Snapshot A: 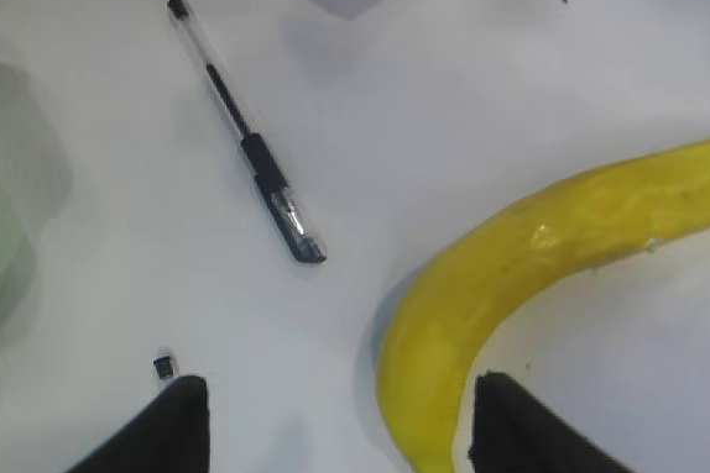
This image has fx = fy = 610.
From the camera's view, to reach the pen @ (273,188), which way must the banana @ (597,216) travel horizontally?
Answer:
Left.
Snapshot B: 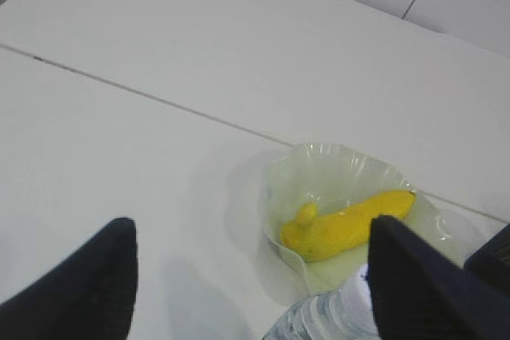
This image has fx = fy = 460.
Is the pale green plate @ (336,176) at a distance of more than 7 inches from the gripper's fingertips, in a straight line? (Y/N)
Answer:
Y.
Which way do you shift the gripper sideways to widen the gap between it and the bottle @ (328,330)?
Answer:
Left.
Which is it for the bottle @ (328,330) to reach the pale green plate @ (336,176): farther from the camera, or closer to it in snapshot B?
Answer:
Farther.
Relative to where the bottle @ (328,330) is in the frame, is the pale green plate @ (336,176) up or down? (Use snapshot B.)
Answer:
Up.
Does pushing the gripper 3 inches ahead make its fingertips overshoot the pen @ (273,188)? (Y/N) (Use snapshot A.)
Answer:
N.
